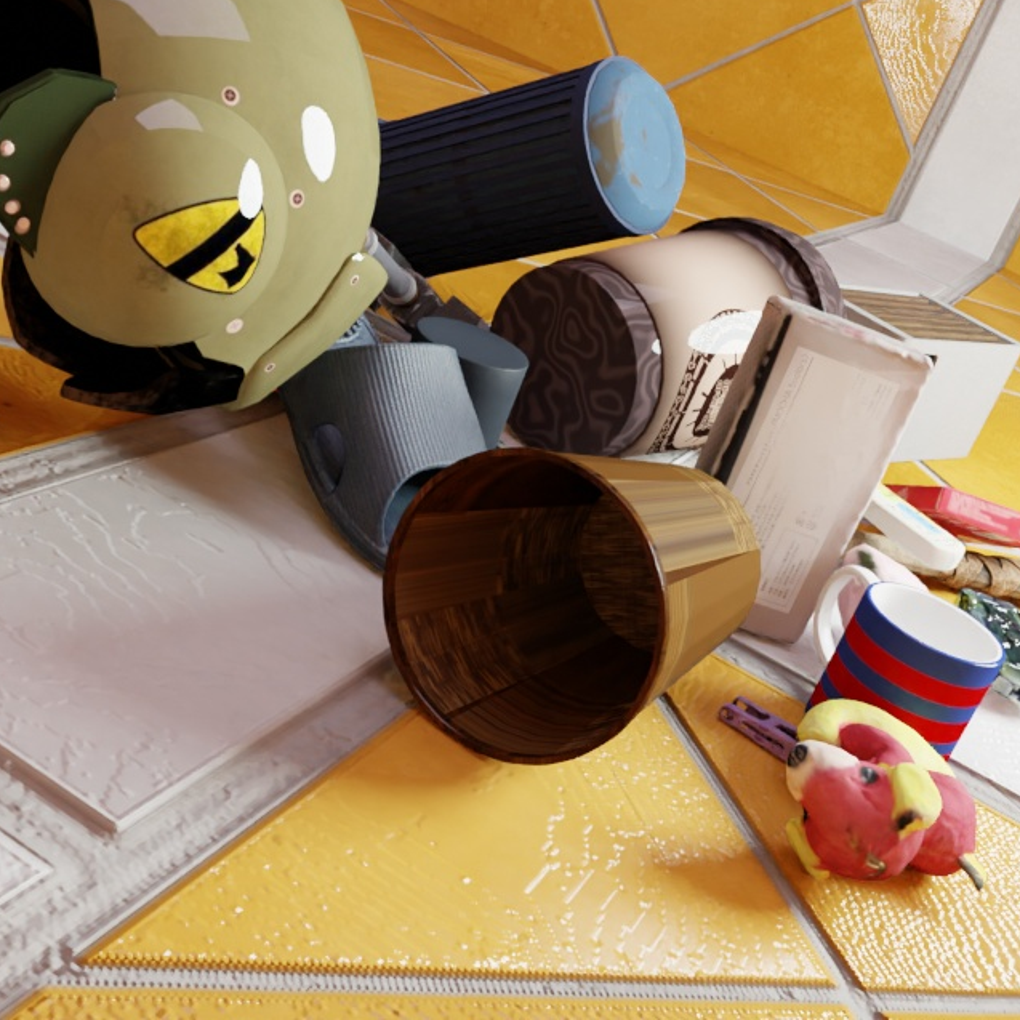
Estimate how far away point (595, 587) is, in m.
0.614
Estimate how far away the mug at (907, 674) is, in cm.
76.4
